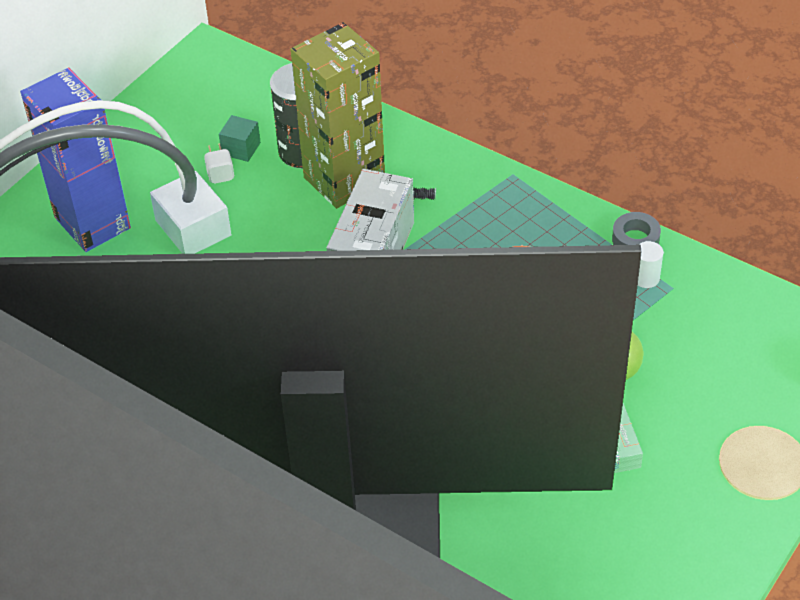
camera distance difference the block at [240, 137] vs the monitor at [367, 360] (centimeters)	57
the box at [78, 163] camera depth (centimeters)	183
camera range to pixel [385, 282] (centimeters)	135
camera depth of pixel [87, 165] (centimeters)	184
front-most of pixel [756, 101], pixel [401, 525]	pixel [401, 525]
pixel [274, 46] camera range (centimeters)	360
pixel [57, 33] depth (from camera) (centimeters)	196
measured depth of pixel [198, 248] (centimeters)	192
